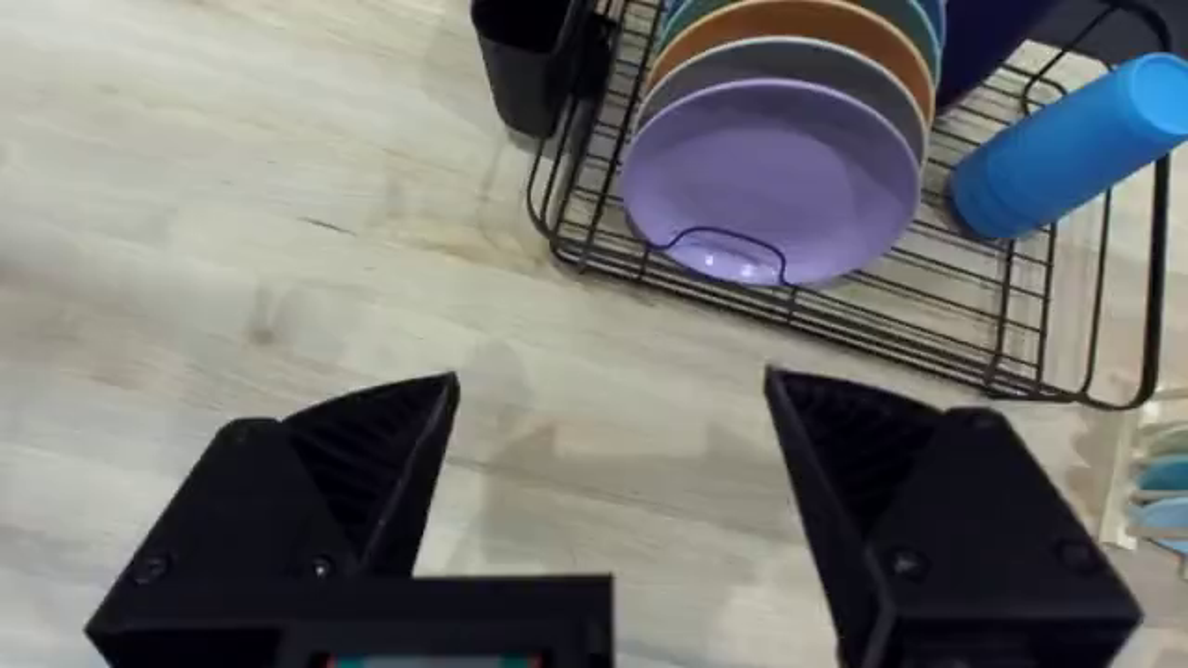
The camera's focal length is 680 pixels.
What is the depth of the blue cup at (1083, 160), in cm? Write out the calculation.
Real size ~ 6.5 cm
Endpoints: (1051, 103), (1102, 192)
Size in the image = sqrt((1102 - 1051)**2 + (192 - 103)**2) = 103 px
Distance = focal length * real size / size in the image = 680 * 6.5 / 103 = 42.9 cm
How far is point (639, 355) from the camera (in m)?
0.472
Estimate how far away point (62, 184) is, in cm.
44.9
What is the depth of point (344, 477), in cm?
14.8
